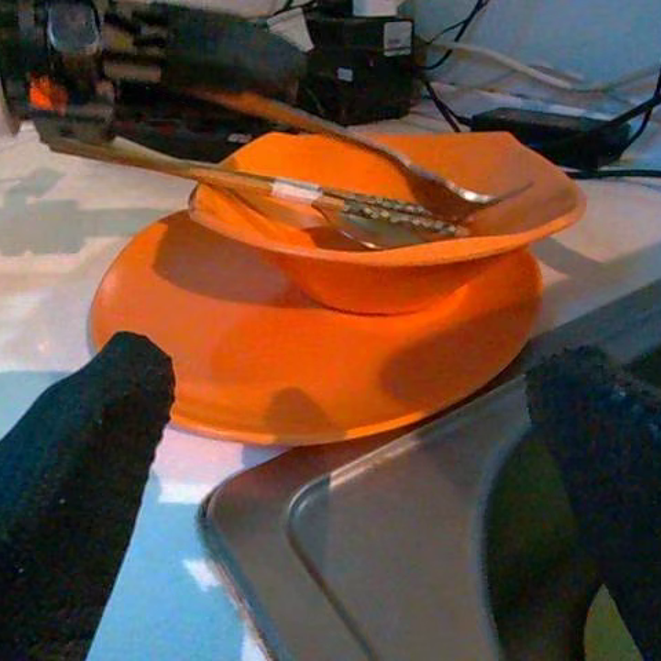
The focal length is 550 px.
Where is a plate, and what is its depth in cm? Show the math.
Location: (277, 368)
Edge pixels: (91, 313), (511, 360)
Size in pixels = √((511 − 91)² + (360 − 313)²) = 423 px
True size ≈ 19.3 cm
Distance from the camera = focal length × true size ÷ size in pixels = 550 × 19.3 ÷ 423 = 25.1 cm
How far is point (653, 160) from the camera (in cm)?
46.5
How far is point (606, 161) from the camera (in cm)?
47.5
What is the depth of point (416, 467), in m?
0.196
